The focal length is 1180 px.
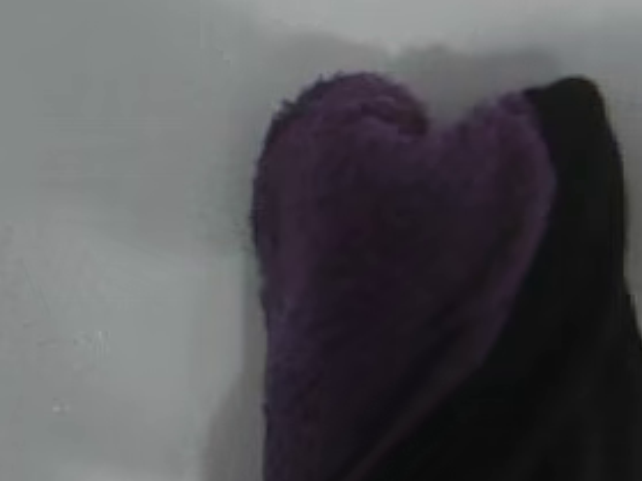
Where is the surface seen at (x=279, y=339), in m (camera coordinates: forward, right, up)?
(0.144, -0.005, -0.012)

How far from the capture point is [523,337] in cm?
13.4

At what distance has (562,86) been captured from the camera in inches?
5.68

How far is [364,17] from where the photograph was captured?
163mm

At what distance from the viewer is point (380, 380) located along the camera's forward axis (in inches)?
5.35

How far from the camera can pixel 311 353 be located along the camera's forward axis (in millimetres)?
139

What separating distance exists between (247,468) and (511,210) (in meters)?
0.07

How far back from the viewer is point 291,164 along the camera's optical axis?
0.14 m

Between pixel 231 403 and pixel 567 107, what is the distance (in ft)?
0.23

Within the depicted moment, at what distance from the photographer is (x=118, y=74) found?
173 millimetres

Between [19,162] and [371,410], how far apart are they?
7.3 centimetres

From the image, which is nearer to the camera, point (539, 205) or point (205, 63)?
point (539, 205)

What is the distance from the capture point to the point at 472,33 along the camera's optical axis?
0.16 metres

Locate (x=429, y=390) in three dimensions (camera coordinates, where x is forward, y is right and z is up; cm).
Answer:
(13.5, 1.2, -1.7)

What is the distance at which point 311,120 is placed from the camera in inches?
5.45

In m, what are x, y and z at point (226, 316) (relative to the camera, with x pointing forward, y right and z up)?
(0.175, -0.014, -0.011)

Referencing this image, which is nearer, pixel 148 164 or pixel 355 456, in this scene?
pixel 355 456

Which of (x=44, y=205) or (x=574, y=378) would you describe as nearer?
(x=574, y=378)

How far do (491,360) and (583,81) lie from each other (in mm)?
37

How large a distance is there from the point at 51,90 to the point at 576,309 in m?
0.09
